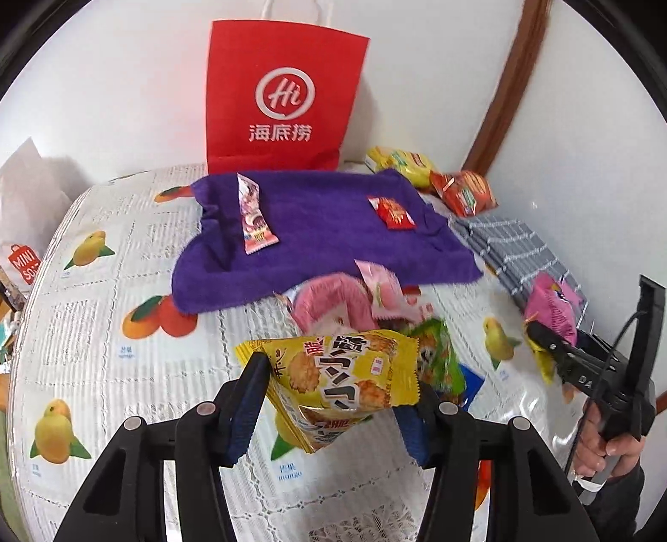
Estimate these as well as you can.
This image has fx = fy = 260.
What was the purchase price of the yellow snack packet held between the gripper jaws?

The photo cannot show its price.

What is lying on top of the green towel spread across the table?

The towel is purple; small snack packets lie on it.

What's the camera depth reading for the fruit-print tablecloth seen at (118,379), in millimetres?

153 mm.

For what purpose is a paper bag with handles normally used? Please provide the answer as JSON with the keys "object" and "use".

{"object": "paper bag with handles", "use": "carrying purchased goods or other items"}

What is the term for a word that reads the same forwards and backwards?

Such a word is called a palindrome.

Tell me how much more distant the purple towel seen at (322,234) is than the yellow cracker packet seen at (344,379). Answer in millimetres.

244 mm.

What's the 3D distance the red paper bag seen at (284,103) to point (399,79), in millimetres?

295 mm.

